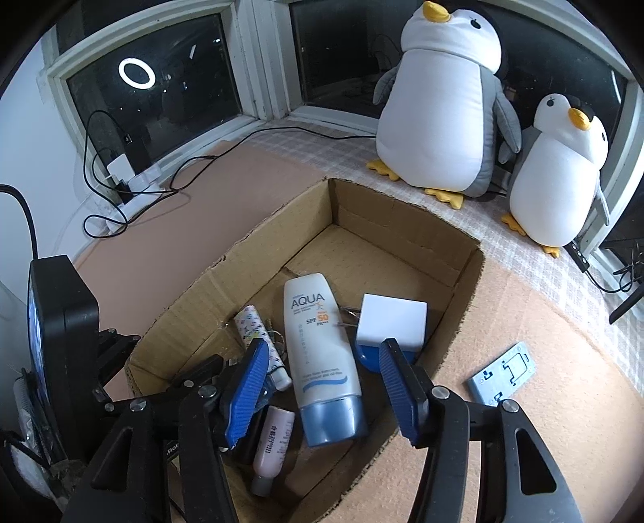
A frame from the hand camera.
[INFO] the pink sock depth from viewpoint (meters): no pink sock in view
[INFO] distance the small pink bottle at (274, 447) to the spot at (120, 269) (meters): 0.331
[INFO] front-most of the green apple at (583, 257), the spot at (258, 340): not in view
